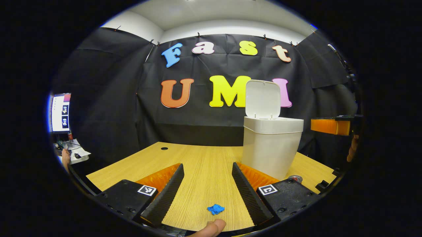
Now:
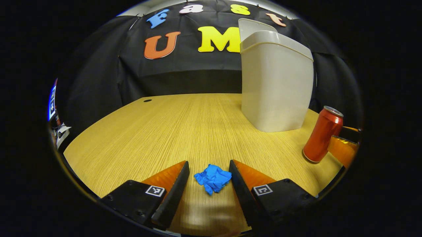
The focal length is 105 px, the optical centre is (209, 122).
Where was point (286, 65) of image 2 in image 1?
[274, 147]
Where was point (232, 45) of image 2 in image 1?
[239, 100]
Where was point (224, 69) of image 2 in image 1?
[231, 125]
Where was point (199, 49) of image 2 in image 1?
[210, 103]
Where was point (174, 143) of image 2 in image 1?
[192, 196]
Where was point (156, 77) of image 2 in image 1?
[172, 126]
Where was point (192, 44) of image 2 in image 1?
[204, 97]
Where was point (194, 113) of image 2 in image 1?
[205, 171]
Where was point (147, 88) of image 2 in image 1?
[163, 134]
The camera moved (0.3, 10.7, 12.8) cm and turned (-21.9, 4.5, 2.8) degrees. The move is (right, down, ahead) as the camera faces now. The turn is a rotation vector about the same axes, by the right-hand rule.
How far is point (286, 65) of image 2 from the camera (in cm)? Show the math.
Same point in image 1: (274, 147)
Lens distortion: too large to triangulate
Depth: about 14.6 cm
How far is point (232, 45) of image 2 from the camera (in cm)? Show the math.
Same point in image 1: (239, 100)
Lens distortion: too large to triangulate
Depth: about 50.8 cm
